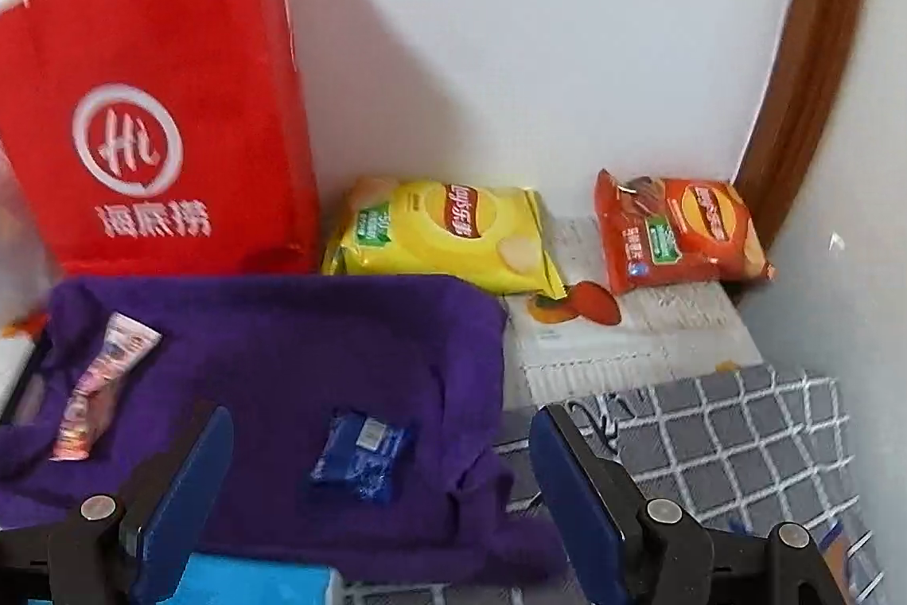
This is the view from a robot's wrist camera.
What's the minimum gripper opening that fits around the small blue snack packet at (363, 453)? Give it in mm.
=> Approximately 42 mm
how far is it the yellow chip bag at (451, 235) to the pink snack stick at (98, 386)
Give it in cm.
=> Approximately 28.9 cm
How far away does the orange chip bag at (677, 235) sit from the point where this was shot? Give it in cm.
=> Approximately 38.4 cm
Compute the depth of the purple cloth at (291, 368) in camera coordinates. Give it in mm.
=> Approximately 333 mm
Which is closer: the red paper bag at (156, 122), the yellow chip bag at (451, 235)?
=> The red paper bag
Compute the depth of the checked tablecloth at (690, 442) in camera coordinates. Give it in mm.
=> Approximately 275 mm
